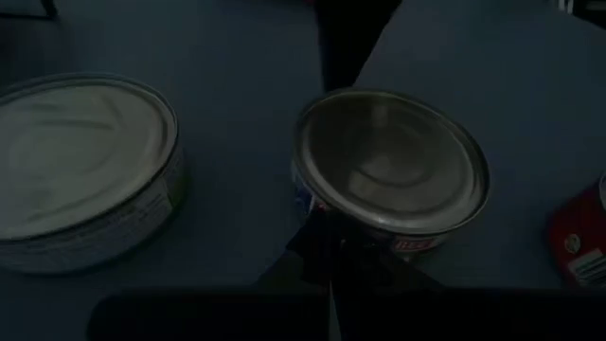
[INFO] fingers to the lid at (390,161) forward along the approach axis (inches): 1.1
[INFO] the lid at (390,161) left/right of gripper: right
